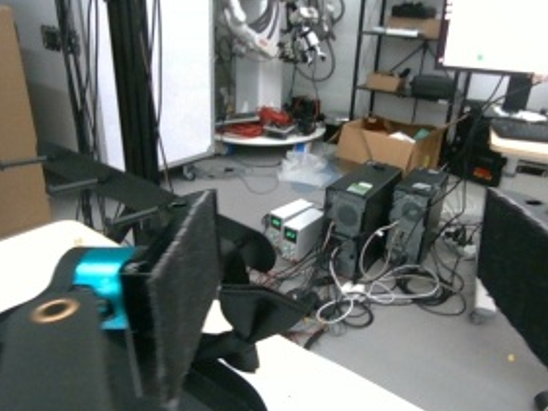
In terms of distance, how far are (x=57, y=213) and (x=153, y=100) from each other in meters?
1.074

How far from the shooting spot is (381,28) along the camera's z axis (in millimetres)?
2885

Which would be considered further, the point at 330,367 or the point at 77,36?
the point at 77,36

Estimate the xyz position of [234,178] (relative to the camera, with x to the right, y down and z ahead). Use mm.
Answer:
(-228, -165, 2578)

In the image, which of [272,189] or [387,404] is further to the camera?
[272,189]

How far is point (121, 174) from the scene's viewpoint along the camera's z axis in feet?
0.997

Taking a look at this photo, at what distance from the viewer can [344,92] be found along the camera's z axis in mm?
3345

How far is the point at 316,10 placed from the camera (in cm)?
306.1

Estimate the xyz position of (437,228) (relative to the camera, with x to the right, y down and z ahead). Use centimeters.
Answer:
(71.6, 10.2, 180.1)

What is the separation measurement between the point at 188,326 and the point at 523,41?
5.153 ft

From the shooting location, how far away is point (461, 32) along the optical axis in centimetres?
136.2

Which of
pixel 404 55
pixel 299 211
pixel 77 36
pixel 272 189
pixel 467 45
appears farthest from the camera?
pixel 404 55

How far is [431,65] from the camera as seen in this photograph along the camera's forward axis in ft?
9.618

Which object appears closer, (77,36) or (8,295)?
(8,295)

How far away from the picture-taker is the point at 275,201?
231.4cm

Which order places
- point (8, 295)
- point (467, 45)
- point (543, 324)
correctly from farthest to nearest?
point (467, 45)
point (8, 295)
point (543, 324)

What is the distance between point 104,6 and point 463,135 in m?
2.120

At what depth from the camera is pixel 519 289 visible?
8.7 centimetres

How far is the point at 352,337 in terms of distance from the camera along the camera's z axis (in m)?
1.368

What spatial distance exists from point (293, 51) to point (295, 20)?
0.262 metres

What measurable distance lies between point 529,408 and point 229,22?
248.6 centimetres

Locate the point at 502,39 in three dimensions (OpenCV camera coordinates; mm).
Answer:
(747, -543, 1323)

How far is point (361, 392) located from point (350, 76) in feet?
10.381
